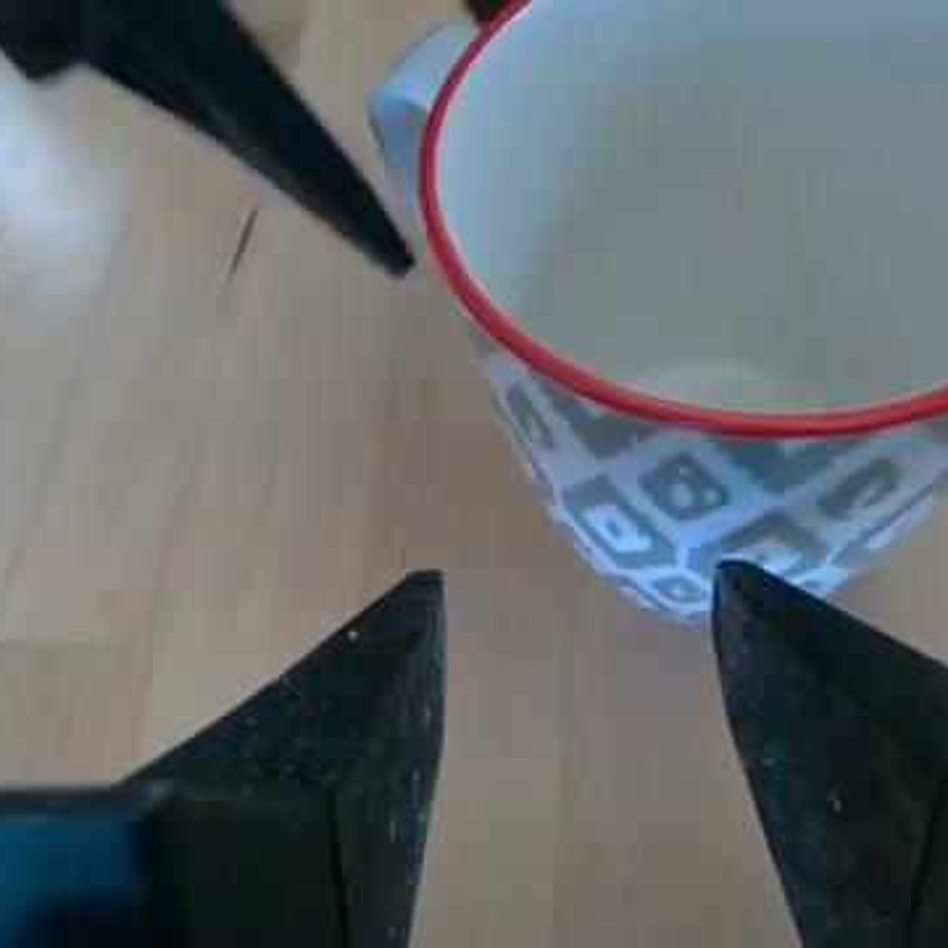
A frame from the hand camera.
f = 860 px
To aim the arm at the speckled cream mug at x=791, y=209, jog it 42 millimeters to the right and 46 millimeters up.
Along where the gripper points, the separation between its tips and the speckled cream mug is 60 millimeters.
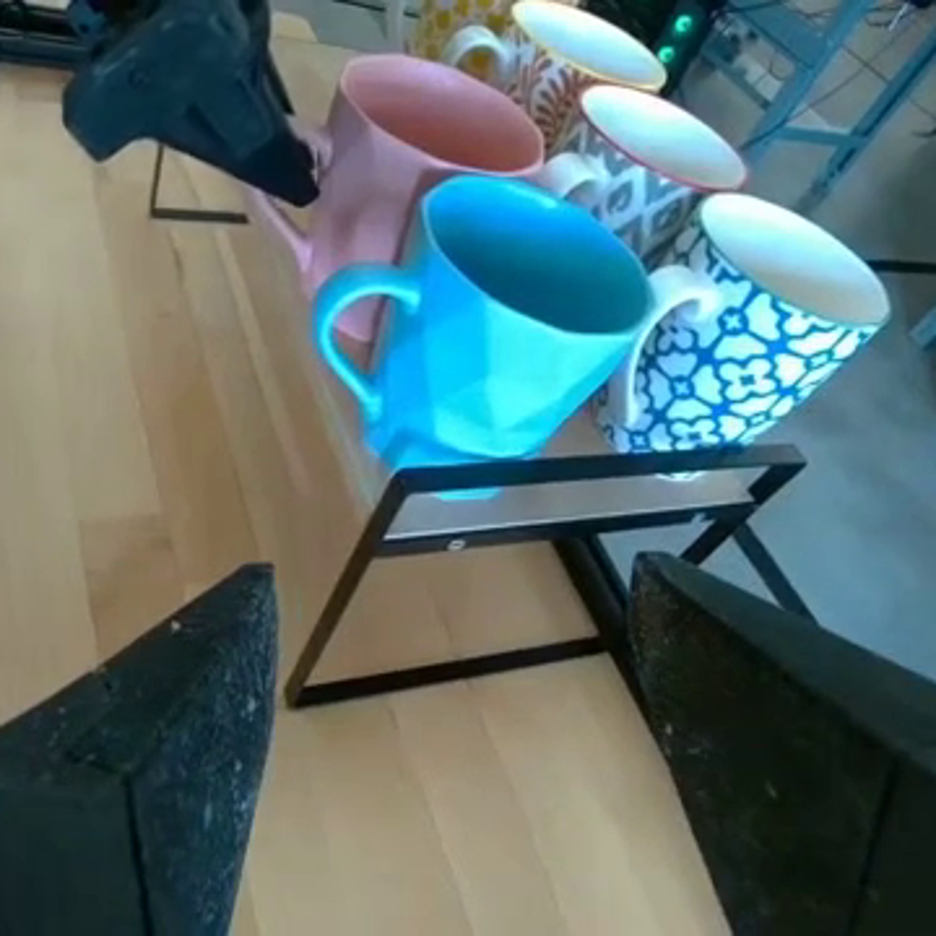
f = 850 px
To aim the arm at the handle at x=362, y=282, jog it 9 millimeters to the left and 15 millimeters up.
Along where the gripper points, the separation between its tips and the cup at x=638, y=159 is 277 millimeters.
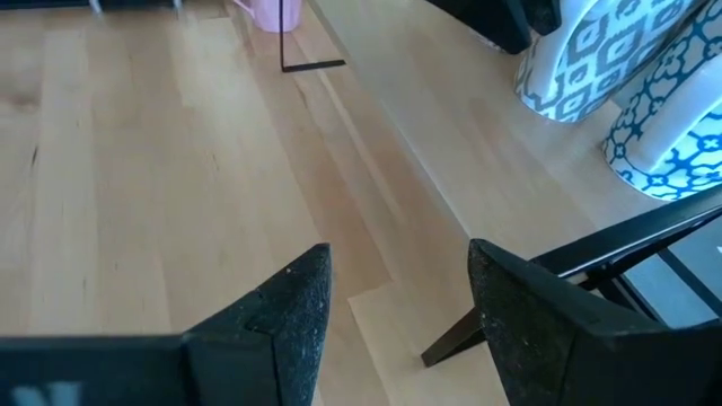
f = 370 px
To aim the arm at the patterned mug at x=662, y=142, jog it 166 millimeters to the right and 14 millimeters up.
Along where the gripper points, the separation between its tips and the handle at x=695, y=97 is 101 millimeters.
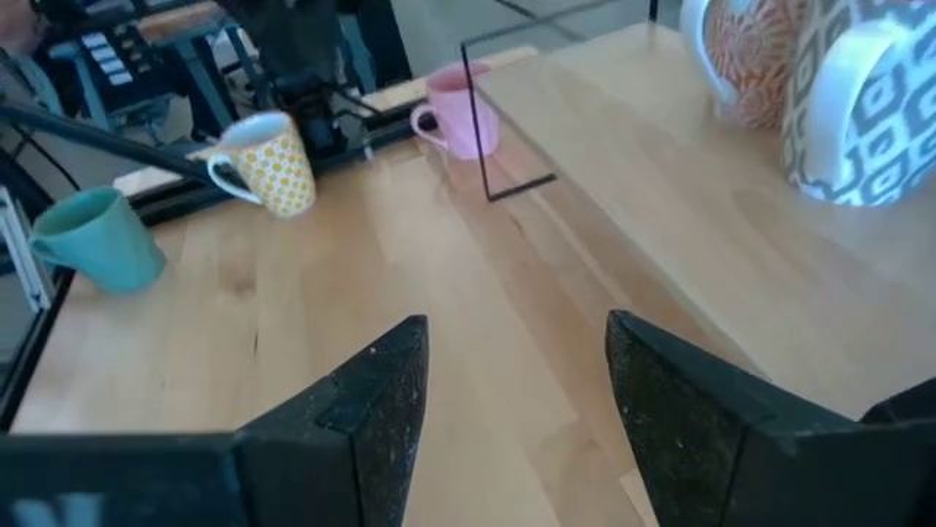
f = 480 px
To aim the arm at the handle at x=859, y=49, jog it 158 millimeters to the right and 71 millimeters up.
Along where the gripper points, the separation between its tips and the patterned mug at x=739, y=31 is 218 millimeters.
